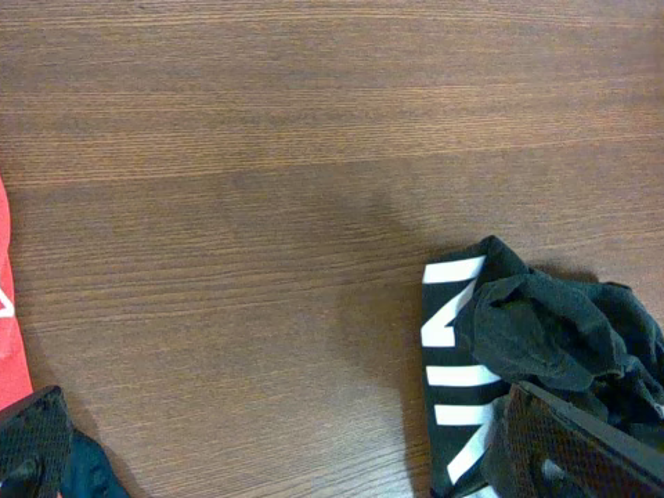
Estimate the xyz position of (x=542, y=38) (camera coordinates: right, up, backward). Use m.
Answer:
(0.198, 0.199, -0.441)

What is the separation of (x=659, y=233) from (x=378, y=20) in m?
0.34

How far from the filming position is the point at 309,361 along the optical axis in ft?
1.15

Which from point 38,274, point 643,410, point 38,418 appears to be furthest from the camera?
point 643,410

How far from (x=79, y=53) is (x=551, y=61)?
0.41 metres

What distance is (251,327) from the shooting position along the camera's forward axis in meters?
0.34

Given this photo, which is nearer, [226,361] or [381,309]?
[226,361]

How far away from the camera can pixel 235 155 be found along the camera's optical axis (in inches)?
13.57

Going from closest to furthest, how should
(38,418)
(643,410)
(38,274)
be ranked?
(38,418)
(38,274)
(643,410)

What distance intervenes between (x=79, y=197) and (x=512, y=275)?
30.4 cm

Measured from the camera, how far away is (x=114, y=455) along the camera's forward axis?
0.30 meters

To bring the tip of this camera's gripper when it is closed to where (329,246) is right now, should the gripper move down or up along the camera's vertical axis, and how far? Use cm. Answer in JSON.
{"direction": "up", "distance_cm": 3.6}

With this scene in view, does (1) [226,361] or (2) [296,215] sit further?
(2) [296,215]

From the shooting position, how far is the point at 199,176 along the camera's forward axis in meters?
0.34

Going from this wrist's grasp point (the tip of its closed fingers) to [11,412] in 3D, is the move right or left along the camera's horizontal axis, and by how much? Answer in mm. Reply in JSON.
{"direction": "left", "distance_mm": 46}

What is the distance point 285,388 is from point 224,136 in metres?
0.20

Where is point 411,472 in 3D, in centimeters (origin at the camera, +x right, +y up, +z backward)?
(6.4, -18.1, -37.0)

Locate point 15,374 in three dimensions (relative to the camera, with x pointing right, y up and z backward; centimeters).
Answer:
(-20.7, -8.2, -27.4)

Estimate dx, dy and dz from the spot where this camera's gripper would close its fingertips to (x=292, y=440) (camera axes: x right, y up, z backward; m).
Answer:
(-0.021, -0.113, -0.248)

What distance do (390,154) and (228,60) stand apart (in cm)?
15.2

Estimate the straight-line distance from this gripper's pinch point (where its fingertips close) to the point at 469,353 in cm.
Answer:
24.6

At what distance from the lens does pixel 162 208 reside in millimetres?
325

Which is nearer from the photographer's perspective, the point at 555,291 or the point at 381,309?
the point at 555,291

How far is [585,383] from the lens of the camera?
1.004 ft

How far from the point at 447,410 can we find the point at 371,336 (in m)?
0.08

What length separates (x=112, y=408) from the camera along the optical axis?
305 mm

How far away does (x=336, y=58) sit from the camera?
376mm
